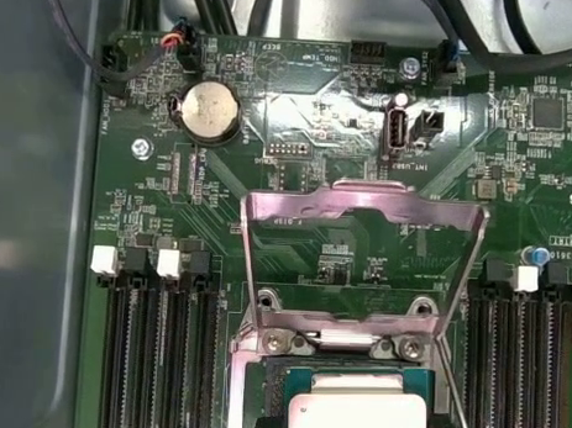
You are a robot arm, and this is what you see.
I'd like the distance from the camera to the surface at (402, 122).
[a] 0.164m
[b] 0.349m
[a]
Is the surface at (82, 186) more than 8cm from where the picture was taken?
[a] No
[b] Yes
[b]
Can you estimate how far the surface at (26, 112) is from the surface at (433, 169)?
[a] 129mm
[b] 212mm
[a]
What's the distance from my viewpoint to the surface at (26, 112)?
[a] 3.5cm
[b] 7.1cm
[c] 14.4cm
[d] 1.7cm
[c]
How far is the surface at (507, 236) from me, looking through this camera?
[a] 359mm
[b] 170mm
[b]
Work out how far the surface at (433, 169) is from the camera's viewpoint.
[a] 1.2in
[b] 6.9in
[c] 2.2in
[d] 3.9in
[b]
